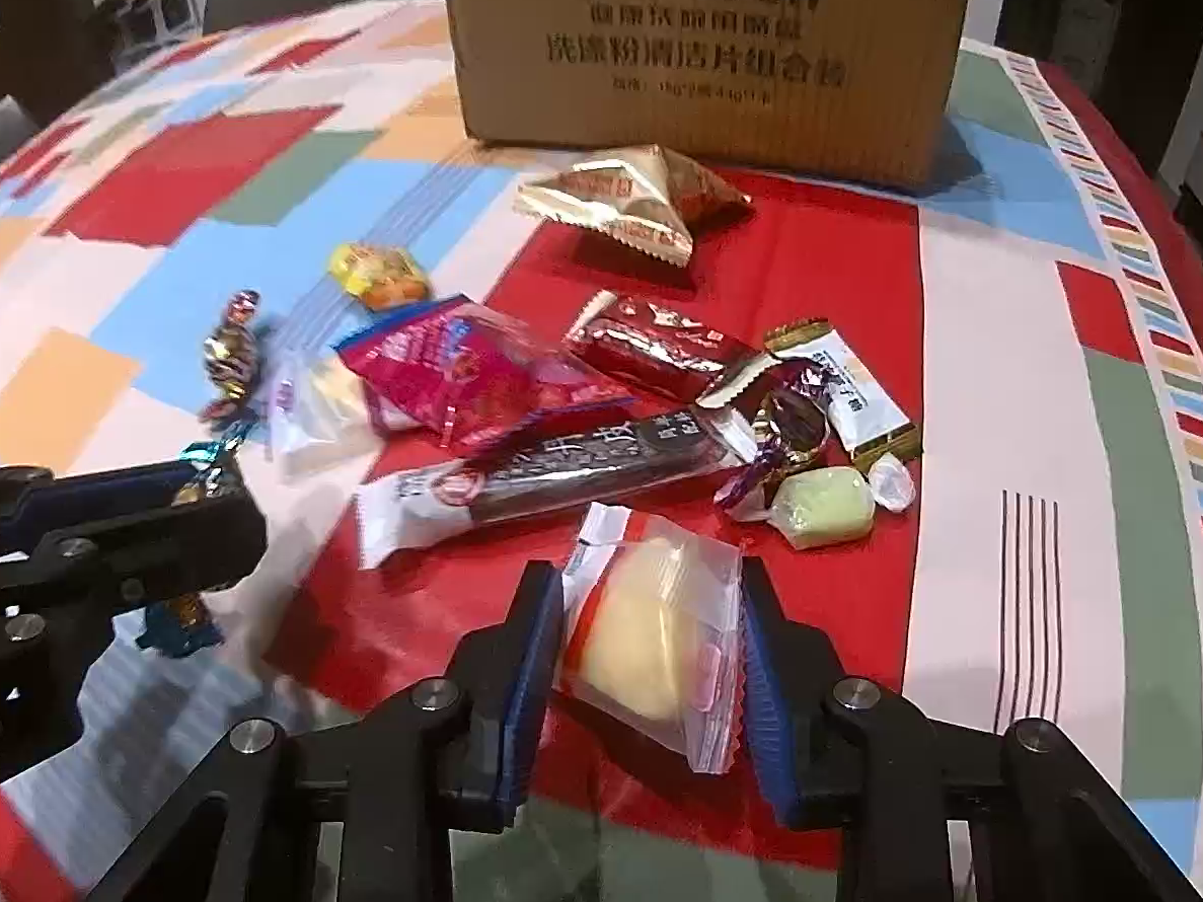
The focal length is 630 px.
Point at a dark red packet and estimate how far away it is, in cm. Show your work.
Position in the image: (660, 342)
Endpoints: (648, 391), (684, 315)
Apparent span = √((684 - 648)² + (391 - 315)²) = 84 px
Real span ≈ 2.5 cm
Depth = focal length · real span / apparent span = 630 · 2.5 / 84 = 18.8 cm
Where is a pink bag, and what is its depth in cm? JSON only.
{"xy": [456, 373], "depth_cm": 16.1}
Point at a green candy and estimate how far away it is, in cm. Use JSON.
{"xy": [820, 505], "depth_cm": 15.4}
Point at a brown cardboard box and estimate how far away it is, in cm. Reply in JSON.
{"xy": [708, 13], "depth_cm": 22.3}
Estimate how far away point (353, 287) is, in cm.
20.7
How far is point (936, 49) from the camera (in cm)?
20.7
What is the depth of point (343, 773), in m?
0.061
